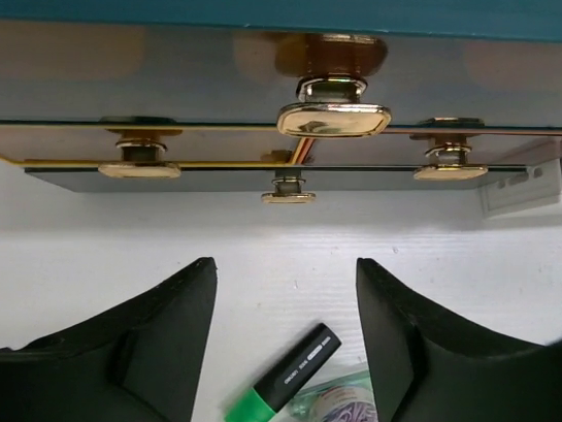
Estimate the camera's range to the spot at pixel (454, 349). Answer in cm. Depth: 6.3 cm.
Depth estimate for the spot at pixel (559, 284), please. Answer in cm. That's 34.2 cm.
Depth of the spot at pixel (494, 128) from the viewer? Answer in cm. Estimated at 18.4 cm.
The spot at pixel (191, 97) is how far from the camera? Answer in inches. 5.8 in or so.
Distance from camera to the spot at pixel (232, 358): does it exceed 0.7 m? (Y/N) N
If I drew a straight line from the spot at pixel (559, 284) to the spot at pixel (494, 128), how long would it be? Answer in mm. That's roughly 239 mm.
